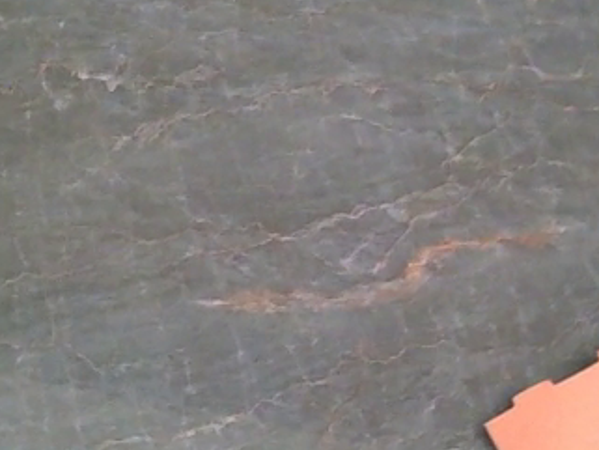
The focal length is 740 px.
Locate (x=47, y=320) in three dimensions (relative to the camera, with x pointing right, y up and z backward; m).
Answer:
(-0.099, -0.038, -0.287)

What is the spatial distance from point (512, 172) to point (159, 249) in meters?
0.18

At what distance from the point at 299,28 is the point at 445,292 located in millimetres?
155

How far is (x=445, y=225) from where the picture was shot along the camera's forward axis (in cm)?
34.4

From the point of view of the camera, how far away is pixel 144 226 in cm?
31.4

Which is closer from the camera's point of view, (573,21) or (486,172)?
(486,172)

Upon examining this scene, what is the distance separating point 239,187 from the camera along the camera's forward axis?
0.33 m

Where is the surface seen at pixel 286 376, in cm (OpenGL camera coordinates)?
(-0.5, -6.1, -29.5)

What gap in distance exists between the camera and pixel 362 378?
302 mm

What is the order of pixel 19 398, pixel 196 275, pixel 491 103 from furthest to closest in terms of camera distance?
pixel 491 103, pixel 196 275, pixel 19 398

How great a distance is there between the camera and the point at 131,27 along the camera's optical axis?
1.183ft

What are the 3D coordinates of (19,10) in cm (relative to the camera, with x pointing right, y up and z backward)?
(-13.2, 10.1, -35.2)

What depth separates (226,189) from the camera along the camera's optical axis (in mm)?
330

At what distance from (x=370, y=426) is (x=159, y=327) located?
0.308 ft

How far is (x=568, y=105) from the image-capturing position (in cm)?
39.4

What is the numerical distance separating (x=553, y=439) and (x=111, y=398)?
18.3 cm

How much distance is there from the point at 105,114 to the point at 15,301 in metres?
0.10

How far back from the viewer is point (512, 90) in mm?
391

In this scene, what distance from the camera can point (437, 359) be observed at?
0.31m

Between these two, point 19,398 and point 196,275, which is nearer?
point 19,398

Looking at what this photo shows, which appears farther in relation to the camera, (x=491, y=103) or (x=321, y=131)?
(x=491, y=103)

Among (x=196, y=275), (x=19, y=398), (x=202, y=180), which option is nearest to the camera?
(x=19, y=398)

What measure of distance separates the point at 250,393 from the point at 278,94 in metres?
0.15
